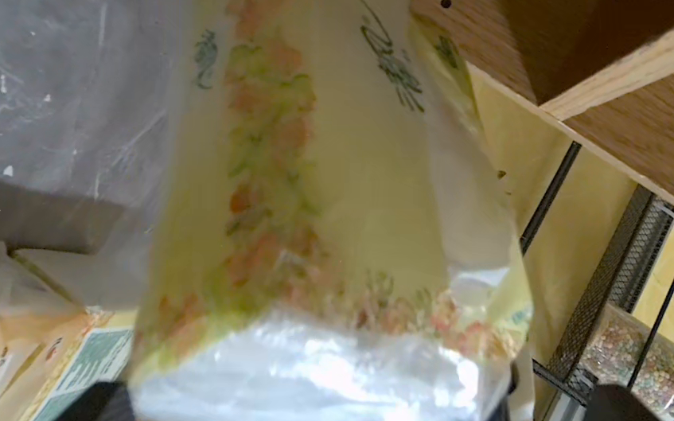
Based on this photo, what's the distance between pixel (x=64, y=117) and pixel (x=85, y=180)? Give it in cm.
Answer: ~5.2 cm
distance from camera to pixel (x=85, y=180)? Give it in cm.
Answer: ~26.9 cm
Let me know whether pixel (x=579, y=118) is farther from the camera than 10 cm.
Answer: yes
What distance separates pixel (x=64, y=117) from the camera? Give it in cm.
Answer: ~22.3 cm
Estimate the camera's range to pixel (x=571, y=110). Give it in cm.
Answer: ~20.2 cm
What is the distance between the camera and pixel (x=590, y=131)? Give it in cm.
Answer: ~22.1 cm
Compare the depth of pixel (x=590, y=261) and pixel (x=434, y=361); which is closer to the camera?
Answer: pixel (x=434, y=361)
